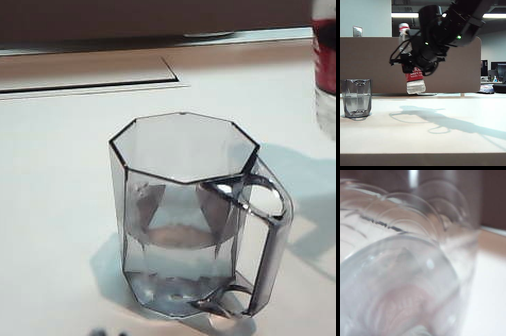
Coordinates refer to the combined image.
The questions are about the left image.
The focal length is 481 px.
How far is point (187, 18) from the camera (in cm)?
73.0
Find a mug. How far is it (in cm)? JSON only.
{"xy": [185, 216], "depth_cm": 25.4}
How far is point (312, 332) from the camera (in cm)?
29.0
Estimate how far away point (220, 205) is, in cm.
24.8
